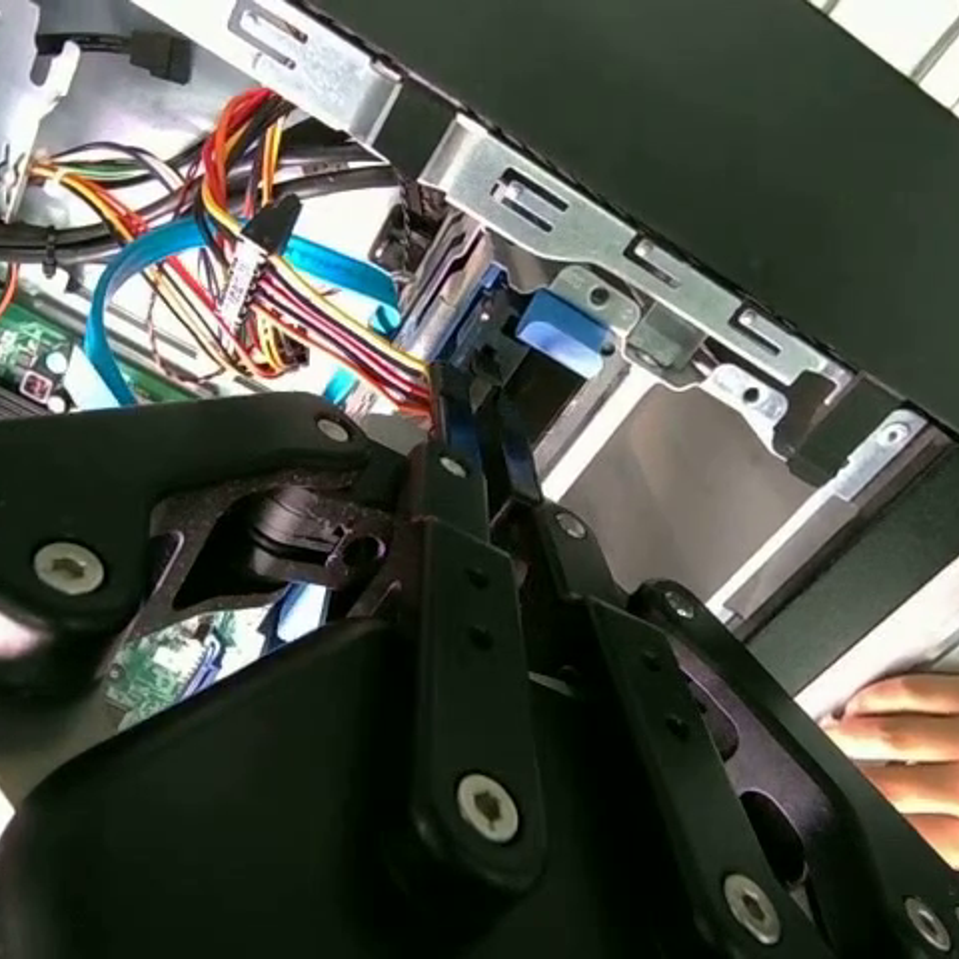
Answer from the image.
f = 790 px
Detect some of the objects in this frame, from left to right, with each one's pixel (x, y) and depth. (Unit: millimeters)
- black cable: [48, 44]; 221 mm
- green circuit board: [150, 674]; 384 mm
- black cable connector: [160, 54]; 263 mm
- black cable: [306, 154]; 212 mm
- black cable: [308, 142]; 212 mm
- blue flat cable: [328, 266]; 187 mm

